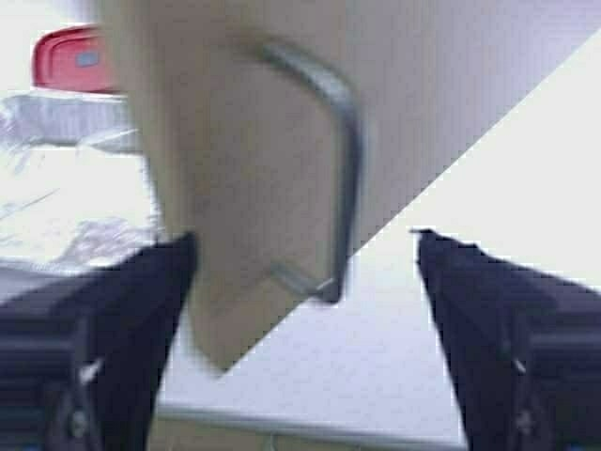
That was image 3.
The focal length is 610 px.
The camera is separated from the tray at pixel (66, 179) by 72.4 cm.
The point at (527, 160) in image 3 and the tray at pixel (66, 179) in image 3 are 58.6 cm apart.
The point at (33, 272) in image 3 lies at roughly 63.7 cm from the camera.
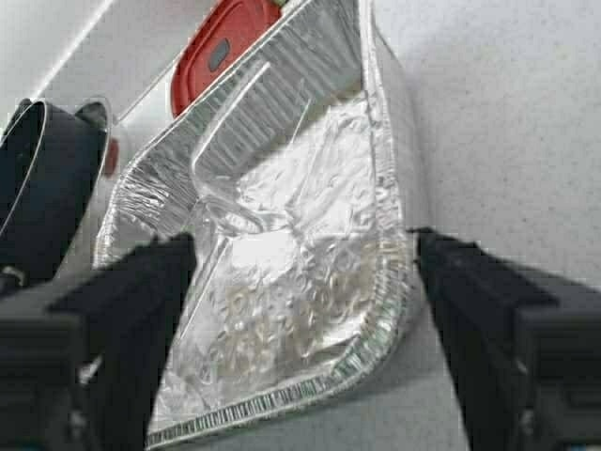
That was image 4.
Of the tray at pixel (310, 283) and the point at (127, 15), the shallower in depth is the tray at pixel (310, 283).
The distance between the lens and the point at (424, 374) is 25.5 cm.
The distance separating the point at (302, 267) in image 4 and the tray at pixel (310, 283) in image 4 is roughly 1.4 cm.
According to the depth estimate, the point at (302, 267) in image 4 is 34.5 cm from the camera.
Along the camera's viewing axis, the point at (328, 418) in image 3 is 56.2 cm out.
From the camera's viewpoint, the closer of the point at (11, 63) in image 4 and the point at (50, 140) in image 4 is the point at (50, 140) in image 4.
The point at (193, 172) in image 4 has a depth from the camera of 49.3 cm.
